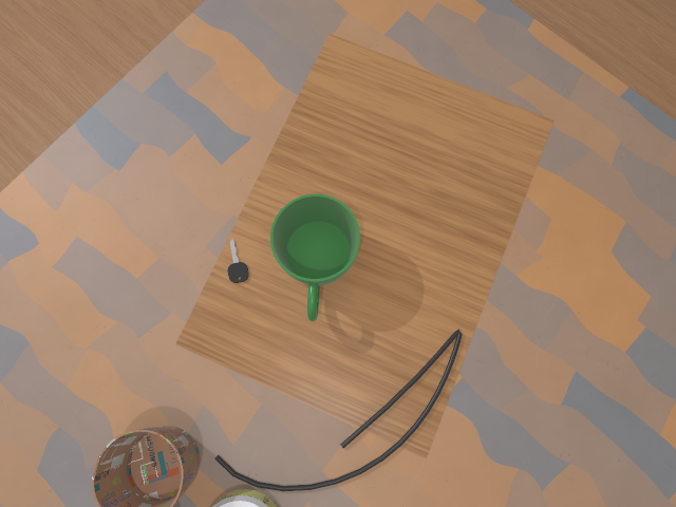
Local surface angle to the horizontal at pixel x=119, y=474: 86°
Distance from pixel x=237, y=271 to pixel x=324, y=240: 4.2 inches
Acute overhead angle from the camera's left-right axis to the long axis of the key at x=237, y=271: 78°
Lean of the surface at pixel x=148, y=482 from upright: 90°
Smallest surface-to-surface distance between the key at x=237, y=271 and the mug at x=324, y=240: 1.7 inches
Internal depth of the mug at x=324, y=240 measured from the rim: 2.8 inches
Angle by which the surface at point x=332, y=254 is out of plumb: 90°
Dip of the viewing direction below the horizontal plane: 78°
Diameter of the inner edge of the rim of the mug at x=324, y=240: 3.4 inches
